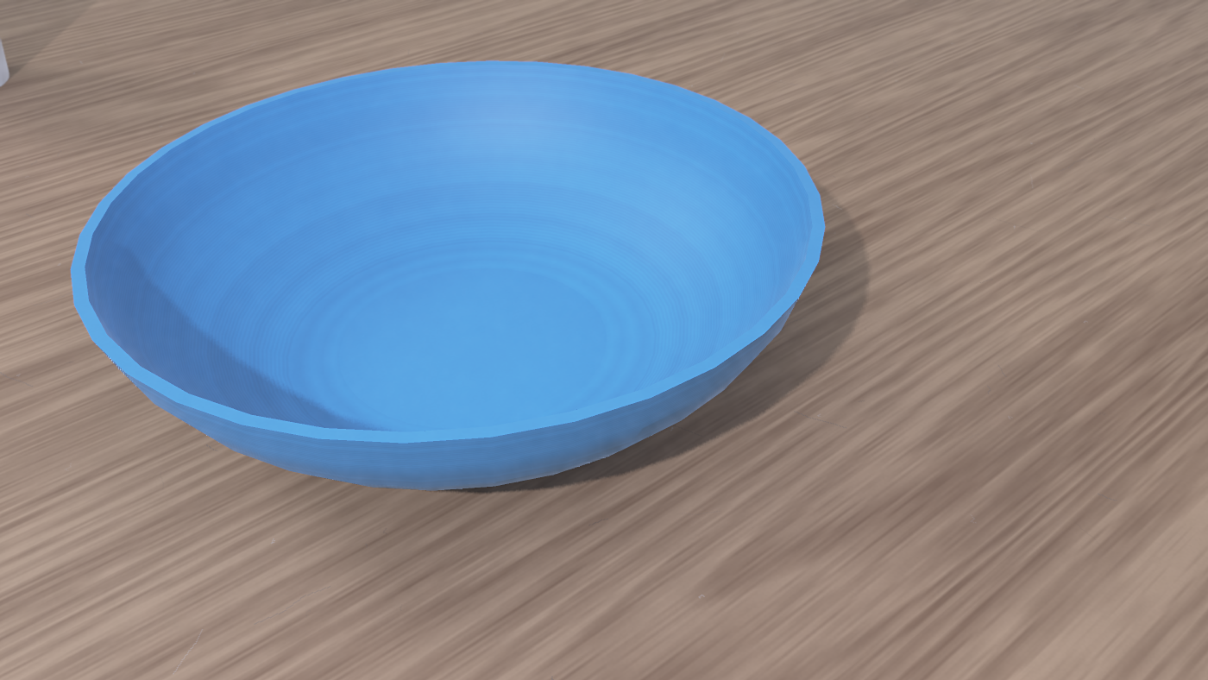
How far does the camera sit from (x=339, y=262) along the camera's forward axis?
31.2 centimetres

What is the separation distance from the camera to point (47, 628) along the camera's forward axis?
0.215 metres

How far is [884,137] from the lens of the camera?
394mm

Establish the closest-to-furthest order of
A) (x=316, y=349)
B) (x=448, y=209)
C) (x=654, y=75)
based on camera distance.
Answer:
(x=316, y=349)
(x=448, y=209)
(x=654, y=75)

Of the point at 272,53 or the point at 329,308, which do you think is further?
the point at 272,53

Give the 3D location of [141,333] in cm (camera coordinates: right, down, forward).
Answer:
(-10.9, -0.2, 24.5)

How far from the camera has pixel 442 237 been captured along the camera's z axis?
32.5 centimetres

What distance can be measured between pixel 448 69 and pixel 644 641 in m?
0.198

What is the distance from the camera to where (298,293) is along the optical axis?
0.299 meters

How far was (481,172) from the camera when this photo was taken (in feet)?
1.096

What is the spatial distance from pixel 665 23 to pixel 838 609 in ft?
1.137

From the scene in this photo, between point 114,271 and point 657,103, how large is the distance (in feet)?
0.525

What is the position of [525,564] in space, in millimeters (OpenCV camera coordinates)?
(-17, 49, 228)

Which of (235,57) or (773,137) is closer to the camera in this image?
(773,137)

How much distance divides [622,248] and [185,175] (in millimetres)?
126

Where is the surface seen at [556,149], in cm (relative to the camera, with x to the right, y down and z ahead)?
(-1.5, -6.1, 33.2)

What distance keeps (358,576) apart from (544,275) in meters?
0.118

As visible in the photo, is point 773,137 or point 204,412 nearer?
point 204,412

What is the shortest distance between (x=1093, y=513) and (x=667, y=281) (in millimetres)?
125

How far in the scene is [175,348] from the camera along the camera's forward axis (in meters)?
0.253

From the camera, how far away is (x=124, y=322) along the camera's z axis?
241 millimetres

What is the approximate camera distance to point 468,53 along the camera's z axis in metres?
0.467

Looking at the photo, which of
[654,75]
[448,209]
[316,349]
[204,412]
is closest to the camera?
[204,412]
